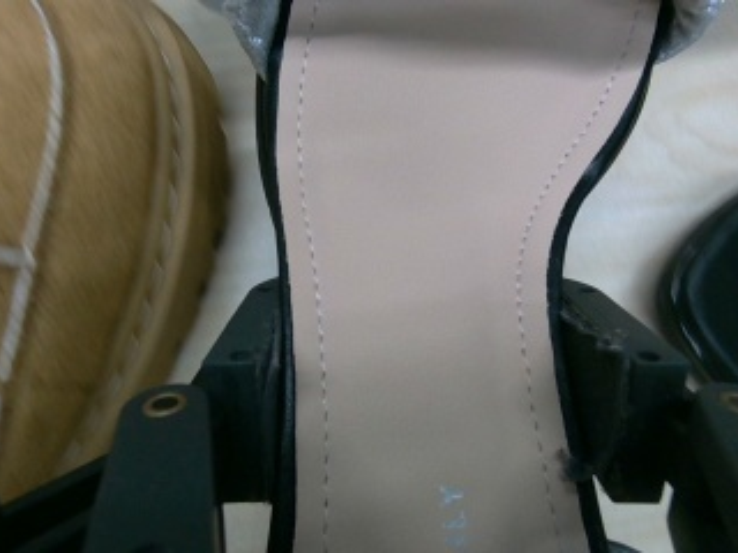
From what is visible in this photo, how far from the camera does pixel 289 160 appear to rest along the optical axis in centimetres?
9.2

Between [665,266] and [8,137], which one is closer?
[8,137]

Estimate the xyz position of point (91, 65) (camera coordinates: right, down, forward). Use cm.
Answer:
(-6.0, -4.6, 10.8)

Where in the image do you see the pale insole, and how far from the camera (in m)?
[411,231], 0.088 m

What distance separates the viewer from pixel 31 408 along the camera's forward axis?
10.0 cm

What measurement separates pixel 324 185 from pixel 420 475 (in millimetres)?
52

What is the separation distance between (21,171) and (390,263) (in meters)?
0.074

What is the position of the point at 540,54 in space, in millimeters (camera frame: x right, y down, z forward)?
(33, -42, 94)

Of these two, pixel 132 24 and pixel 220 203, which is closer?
pixel 132 24

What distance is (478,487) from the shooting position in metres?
0.077

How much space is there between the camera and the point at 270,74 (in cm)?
9.4

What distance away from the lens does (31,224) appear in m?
0.096

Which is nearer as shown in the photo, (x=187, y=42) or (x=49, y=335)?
(x=49, y=335)

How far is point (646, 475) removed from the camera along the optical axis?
72mm

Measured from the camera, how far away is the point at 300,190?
0.091 m

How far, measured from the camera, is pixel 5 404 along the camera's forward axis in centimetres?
9.5

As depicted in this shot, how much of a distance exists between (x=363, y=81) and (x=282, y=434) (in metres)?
0.065

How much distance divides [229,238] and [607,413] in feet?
0.406
